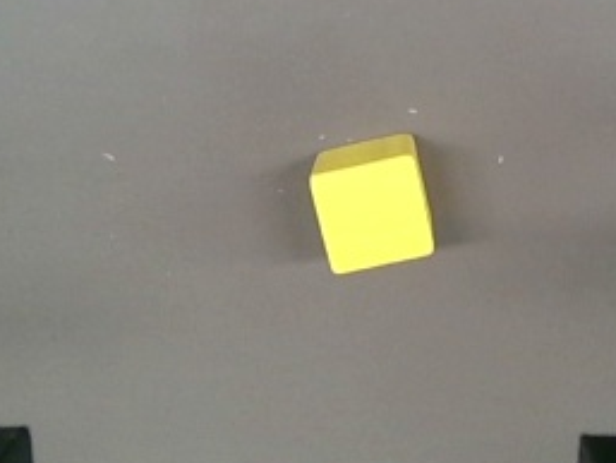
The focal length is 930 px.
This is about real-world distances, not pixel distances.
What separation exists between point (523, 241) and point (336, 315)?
0.106 metres

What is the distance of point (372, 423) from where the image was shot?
0.518 meters

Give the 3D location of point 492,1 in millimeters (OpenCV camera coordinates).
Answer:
(90, -112, 439)

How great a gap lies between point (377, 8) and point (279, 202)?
0.367 feet

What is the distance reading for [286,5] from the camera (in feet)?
1.473

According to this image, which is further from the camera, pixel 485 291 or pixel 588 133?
pixel 485 291

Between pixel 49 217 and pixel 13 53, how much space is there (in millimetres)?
86

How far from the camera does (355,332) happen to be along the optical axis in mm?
501

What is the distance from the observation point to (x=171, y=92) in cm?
46.9

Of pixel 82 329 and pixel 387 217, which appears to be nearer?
pixel 387 217

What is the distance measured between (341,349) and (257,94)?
14.3 centimetres

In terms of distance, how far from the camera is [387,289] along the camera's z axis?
492mm

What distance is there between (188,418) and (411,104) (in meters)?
0.212

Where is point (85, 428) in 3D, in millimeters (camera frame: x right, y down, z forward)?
(-121, 106, 535)

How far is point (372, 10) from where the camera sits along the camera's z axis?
44.6 centimetres

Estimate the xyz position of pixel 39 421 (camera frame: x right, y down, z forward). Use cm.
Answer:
(-14.6, 10.2, 53.6)

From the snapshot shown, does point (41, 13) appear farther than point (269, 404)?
No

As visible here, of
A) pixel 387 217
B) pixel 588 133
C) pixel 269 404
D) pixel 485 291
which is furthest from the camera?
pixel 269 404

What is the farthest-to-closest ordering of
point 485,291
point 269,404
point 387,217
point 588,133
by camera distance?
point 269,404, point 485,291, point 588,133, point 387,217

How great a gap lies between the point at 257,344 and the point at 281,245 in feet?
0.187

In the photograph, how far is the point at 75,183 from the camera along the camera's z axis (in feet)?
1.605

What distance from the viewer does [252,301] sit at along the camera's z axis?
0.501m

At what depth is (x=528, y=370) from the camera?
1.639 ft
